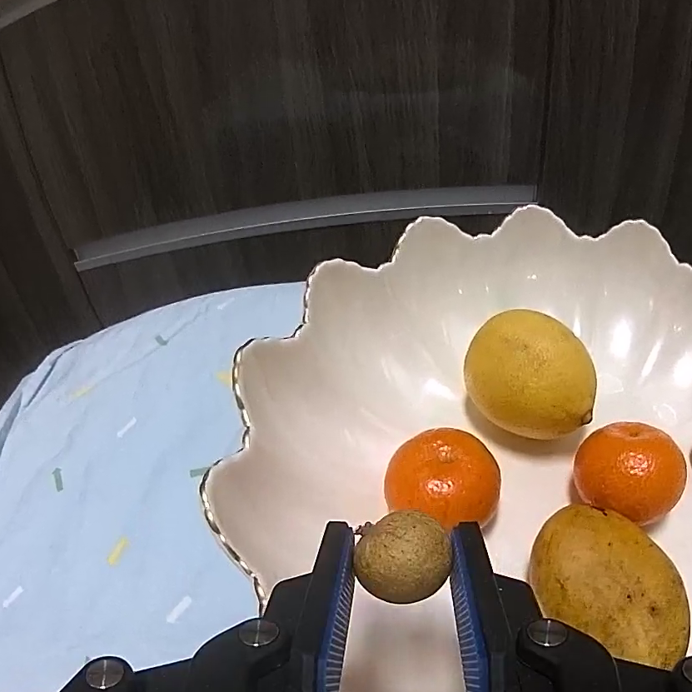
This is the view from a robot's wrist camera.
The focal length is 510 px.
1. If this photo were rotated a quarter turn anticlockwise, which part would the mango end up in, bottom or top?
top
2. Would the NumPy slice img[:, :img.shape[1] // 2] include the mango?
no
